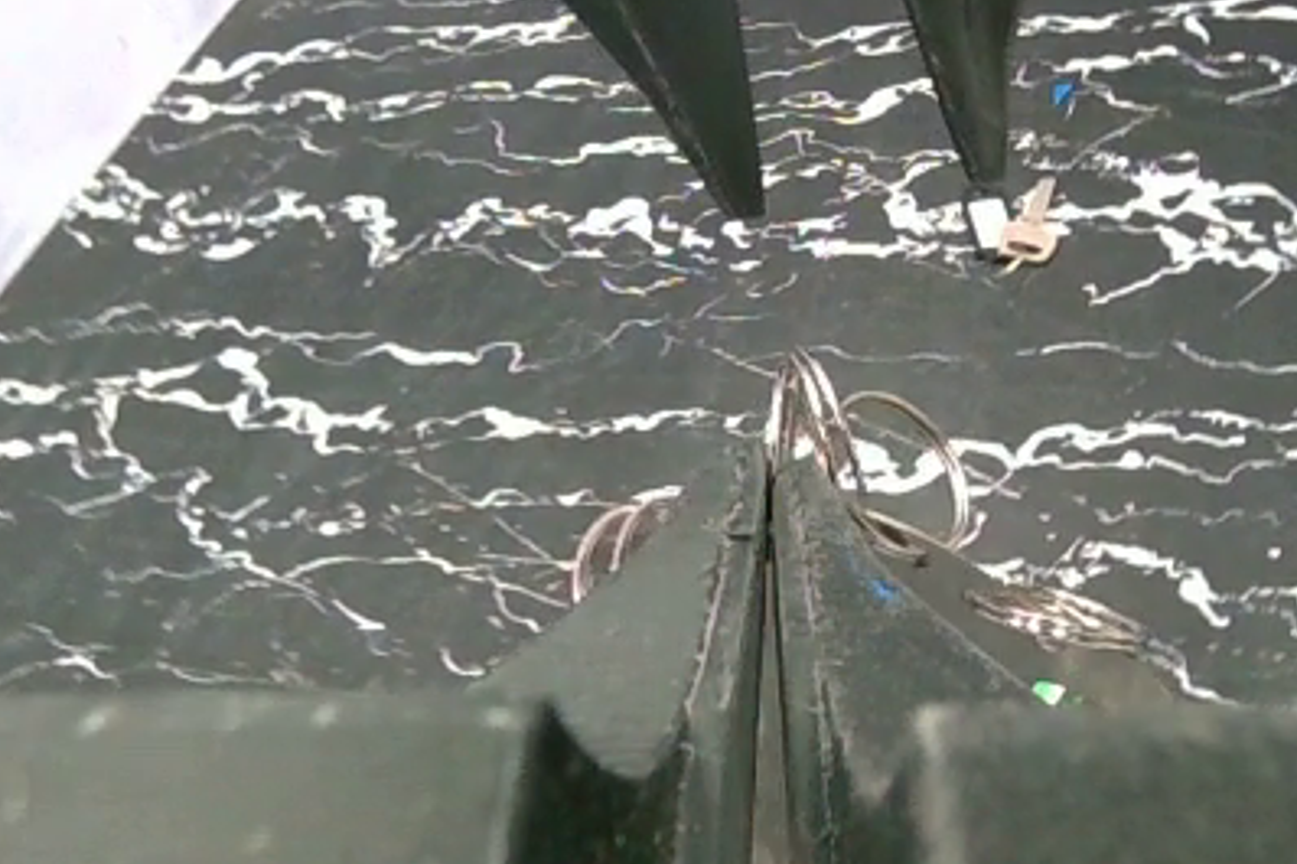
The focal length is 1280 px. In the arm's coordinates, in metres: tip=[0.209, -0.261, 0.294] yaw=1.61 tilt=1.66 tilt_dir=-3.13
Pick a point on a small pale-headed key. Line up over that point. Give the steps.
Small pale-headed key: pixel (1018, 233)
Going straight down, the gripper lands: below the picture
Gap right in the picture ≈ 0.049 m
Gap up in the picture ≈ 0.327 m
Picture right, in the arm's axes = (cos(yaw), sin(yaw)) = (cos(1.61), sin(1.61)) = (-0.039, 0.999)
Picture up, in the arm's axes = (-sin(yaw), cos(yaw)) = (-0.999, -0.039)
Move = gap right × picture right + gap up × picture up = 0.049 × (-0.039, 0.999) + 0.327 × (-0.999, -0.039) = (-0.329, 0.036) m
New position = tip + move = (0.209, -0.261) + (-0.329, 0.036) = (-0.120, -0.225) m
Distance to move = √((-0.329)² + 0.036²) = 0.331 m
Lined up already (within 0.02 m)? 0.331 ≥ 0.02, so no
